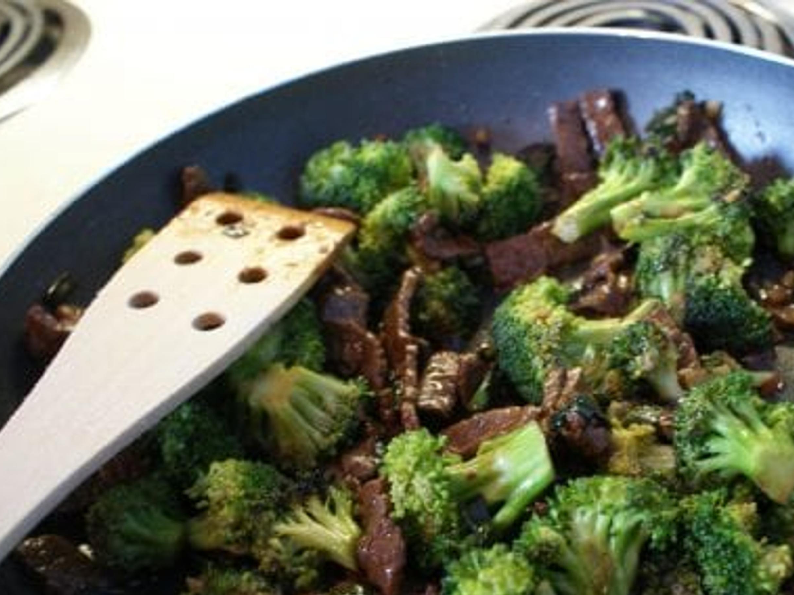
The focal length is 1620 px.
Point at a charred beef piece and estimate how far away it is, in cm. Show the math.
Position in the image: (403, 348)
Opposite edges: (402, 274), (406, 428)
Size in the image = sqrt((406 - 402)^2 + (428 - 274)^2) = 154 px
Physical size ≈ 4.2 cm
Distance = focal length * physical size / size in the image = 1620 * 4.2 / 154 = 44.2 cm
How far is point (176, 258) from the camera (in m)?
0.43
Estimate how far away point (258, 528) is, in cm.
39.4
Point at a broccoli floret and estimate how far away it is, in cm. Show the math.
Position in the image: (580, 344)
Opposite edges: (492, 324), (676, 364)
Size in the image = sqrt((676 - 492)^2 + (364 - 324)^2) = 188 px
Physical size ≈ 5.0 cm
Distance = focal length * physical size / size in the image = 1620 * 5.0 / 188 = 43.1 cm
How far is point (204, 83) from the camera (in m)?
0.57
